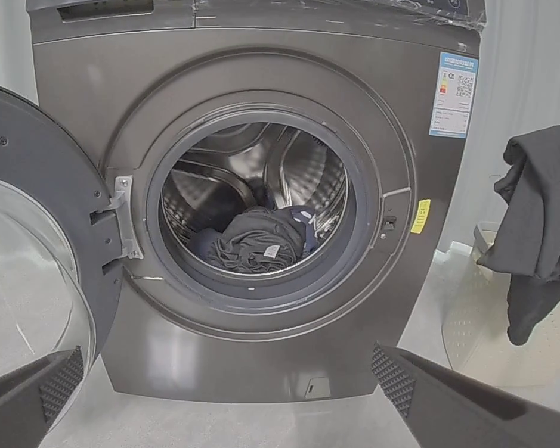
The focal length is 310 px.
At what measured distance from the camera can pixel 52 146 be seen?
0.253m

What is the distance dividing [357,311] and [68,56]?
22.88 inches

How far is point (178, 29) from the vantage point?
293 mm

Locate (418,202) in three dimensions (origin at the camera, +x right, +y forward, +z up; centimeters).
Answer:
(20.4, 44.6, 2.9)

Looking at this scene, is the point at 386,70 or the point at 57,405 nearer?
the point at 57,405

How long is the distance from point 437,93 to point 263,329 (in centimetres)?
45.5

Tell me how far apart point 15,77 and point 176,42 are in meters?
0.838

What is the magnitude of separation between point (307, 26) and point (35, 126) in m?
0.312

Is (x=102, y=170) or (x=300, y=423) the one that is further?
(x=300, y=423)

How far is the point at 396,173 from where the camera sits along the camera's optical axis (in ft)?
1.397

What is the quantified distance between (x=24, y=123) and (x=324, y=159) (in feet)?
1.984

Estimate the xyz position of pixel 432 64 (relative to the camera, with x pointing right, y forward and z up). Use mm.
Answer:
(201, 353, 197)

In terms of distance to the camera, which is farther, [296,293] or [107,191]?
[296,293]

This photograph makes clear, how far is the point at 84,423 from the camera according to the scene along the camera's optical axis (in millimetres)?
516

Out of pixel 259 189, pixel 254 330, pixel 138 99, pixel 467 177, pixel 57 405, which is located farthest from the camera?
pixel 467 177

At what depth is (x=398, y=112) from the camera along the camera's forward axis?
0.381m

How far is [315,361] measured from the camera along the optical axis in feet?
1.923

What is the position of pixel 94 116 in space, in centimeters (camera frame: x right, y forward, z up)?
(-22.9, 32.6, 13.4)

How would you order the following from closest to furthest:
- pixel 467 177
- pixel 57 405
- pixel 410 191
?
pixel 57 405 < pixel 410 191 < pixel 467 177

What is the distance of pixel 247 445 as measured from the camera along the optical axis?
0.563 metres

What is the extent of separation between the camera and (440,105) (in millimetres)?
381

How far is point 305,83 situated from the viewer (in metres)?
0.355

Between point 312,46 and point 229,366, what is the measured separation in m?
0.550
